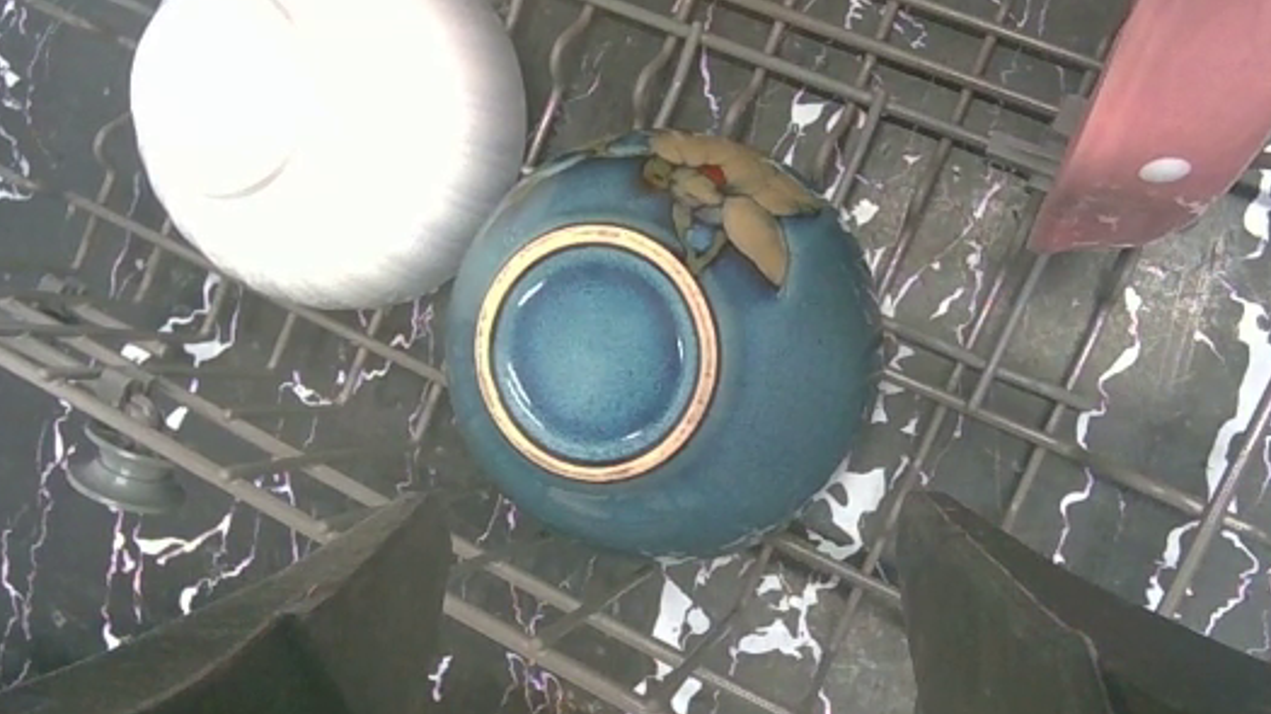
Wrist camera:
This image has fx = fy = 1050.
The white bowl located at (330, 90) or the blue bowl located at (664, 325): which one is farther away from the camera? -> The white bowl
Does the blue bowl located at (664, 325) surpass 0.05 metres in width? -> Yes
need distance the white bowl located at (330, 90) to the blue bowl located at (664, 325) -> 0.114 metres
